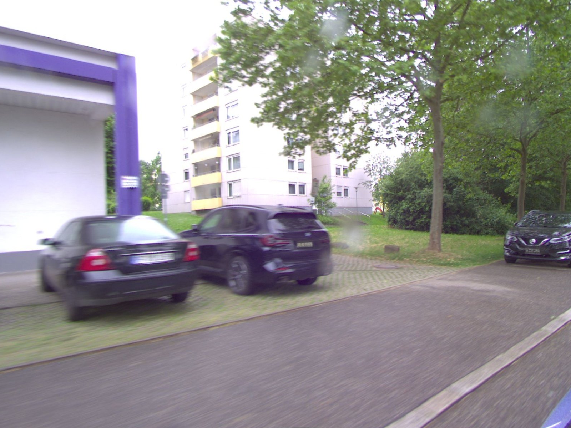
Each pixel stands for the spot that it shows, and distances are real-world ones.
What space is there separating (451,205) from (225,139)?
23.1 meters

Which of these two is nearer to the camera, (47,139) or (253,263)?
(253,263)

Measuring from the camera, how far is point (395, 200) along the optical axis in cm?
2623

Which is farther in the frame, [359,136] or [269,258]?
[359,136]

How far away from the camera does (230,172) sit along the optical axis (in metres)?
36.8

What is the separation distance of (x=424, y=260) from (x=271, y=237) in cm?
644

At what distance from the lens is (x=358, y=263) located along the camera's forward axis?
10794mm

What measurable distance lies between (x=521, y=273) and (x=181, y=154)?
42949 millimetres

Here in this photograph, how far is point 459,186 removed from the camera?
22798 mm

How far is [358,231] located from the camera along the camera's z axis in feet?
71.5

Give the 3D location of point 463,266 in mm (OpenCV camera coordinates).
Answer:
(4936, 1394, 9624)

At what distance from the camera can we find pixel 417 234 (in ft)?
63.2

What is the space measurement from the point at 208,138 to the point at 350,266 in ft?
113

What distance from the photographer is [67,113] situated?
36.9 ft

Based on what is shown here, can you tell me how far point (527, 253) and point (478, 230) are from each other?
1452 centimetres

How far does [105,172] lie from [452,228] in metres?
21.0

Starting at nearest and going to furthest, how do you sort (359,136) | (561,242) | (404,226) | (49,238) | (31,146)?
(49,238)
(561,242)
(31,146)
(359,136)
(404,226)

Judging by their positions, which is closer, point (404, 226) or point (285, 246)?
point (285, 246)

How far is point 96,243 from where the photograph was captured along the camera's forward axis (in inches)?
186

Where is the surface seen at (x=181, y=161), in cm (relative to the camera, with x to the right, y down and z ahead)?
(-1330, -644, 4601)

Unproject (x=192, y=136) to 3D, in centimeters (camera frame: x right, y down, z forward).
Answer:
(-1058, -851, 4090)

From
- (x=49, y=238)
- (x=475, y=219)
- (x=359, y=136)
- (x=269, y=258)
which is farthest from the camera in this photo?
(x=475, y=219)

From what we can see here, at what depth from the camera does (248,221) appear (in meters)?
6.99
